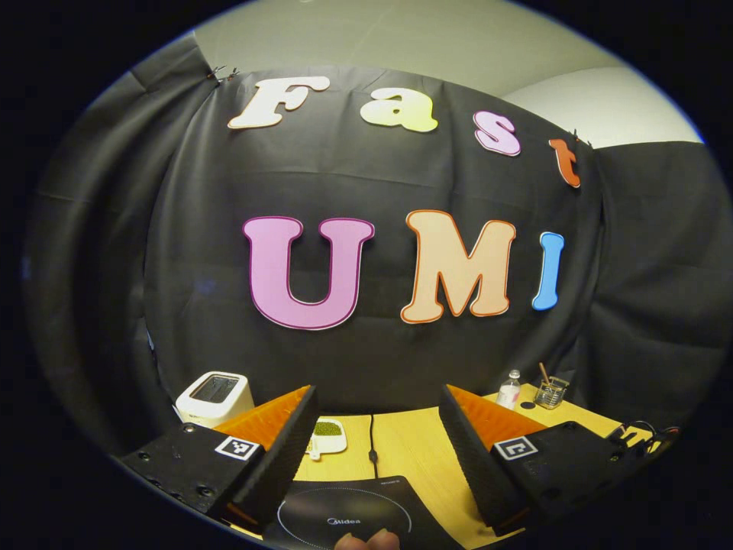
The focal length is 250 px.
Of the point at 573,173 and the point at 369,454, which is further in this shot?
the point at 573,173

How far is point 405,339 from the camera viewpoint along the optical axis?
57.8cm

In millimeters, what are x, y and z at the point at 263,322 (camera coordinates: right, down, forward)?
(-248, 129, 540)

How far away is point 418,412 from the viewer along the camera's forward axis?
1.924 ft

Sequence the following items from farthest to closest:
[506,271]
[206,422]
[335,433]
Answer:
[506,271] > [335,433] > [206,422]

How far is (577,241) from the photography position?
2.105ft

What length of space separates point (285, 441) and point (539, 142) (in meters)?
1.06

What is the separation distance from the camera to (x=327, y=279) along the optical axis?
1.800 feet

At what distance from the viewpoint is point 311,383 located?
1.859 feet

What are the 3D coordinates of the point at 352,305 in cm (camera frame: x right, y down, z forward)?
(-3.3, 7.8, 55.2)

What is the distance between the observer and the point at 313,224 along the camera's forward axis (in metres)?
0.54

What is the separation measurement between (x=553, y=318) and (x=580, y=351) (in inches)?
13.35

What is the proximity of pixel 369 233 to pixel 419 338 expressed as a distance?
318 mm

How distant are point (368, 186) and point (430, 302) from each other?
34.8 cm

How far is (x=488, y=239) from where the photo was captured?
568 millimetres

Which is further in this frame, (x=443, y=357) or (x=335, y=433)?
(x=443, y=357)

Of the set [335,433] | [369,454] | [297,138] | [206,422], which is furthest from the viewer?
[297,138]

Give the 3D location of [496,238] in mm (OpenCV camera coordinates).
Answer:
(342, -111, 572)

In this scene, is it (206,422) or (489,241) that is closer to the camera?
(206,422)

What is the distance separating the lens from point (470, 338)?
23.79 inches

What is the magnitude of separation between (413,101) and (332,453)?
1.08 meters

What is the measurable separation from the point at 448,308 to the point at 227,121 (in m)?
0.88

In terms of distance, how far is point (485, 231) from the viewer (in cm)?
56.5
